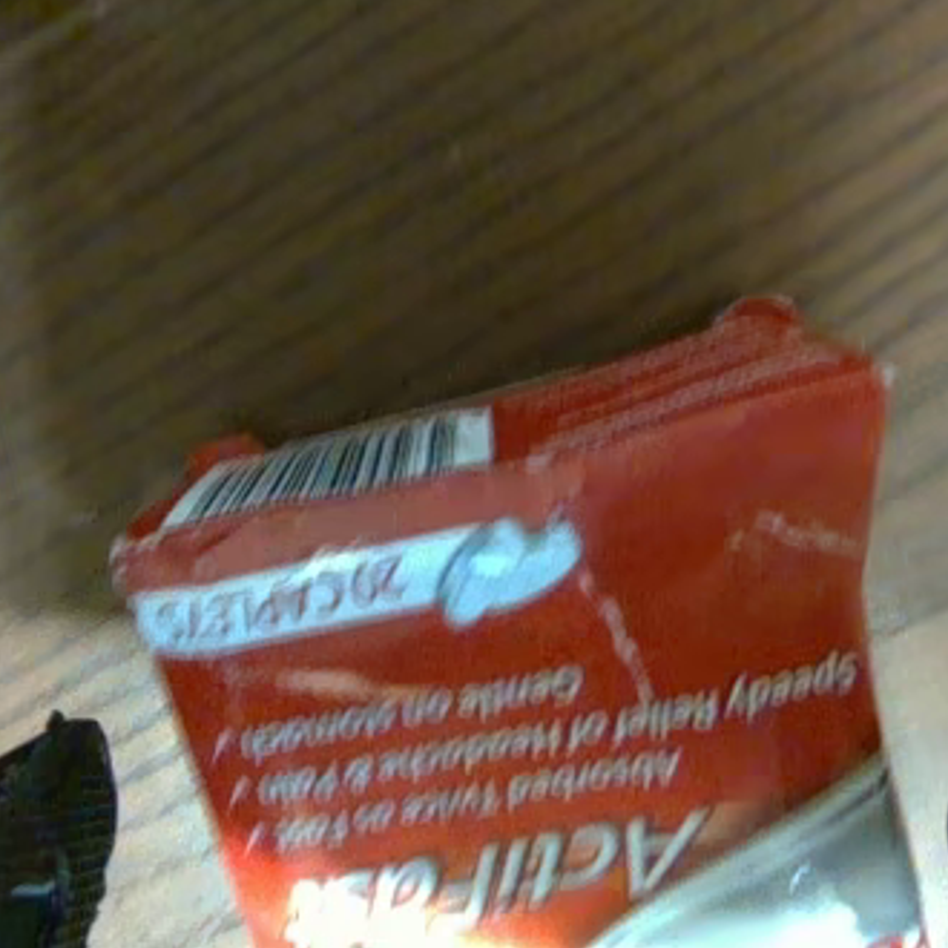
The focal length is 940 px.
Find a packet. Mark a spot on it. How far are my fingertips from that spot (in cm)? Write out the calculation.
Where the fingertips would meet: at (529, 803), depth ≈ 9.5 cm
Packet: at (498, 610), depth ≈ 7.5 cm
Ahead = object depth - fingertip depth = 7.5 - 9.5 = -2.0 cm
Right of the fingertips ≈ -0.2 cm
Down from the fingertips ≈ -2.3 cm
Distance = √(ahead² + right² + down²) = √((-2.0)² + (-0.2)² + (-2.3)²) = 3.1 cm
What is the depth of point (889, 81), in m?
0.104
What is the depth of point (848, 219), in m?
0.107
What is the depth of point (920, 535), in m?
0.117
